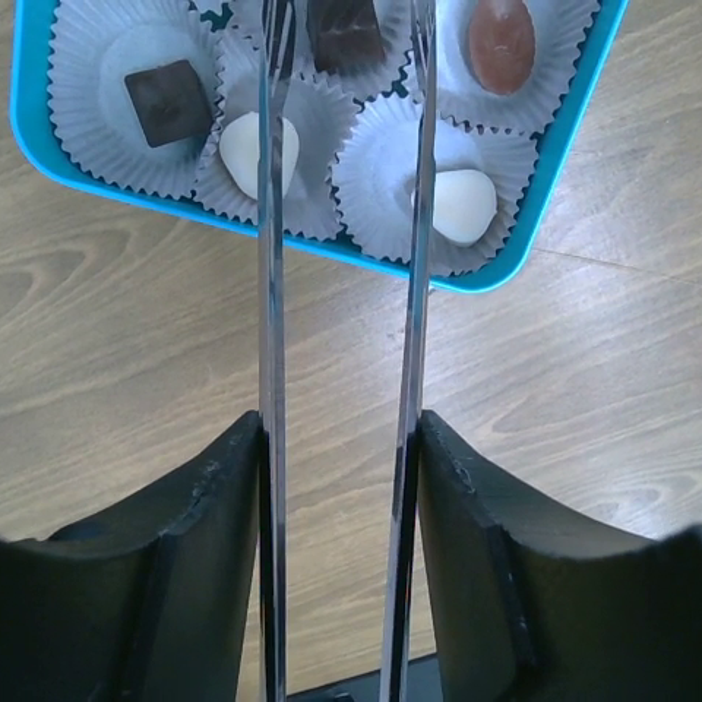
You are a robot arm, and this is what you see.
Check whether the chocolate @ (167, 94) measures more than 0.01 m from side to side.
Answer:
Yes
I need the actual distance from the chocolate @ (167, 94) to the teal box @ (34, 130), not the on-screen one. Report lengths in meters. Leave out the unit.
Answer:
0.051
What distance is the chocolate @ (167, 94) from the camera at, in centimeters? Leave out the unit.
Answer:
22.1
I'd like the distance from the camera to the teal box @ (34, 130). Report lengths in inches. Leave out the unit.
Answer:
7.9
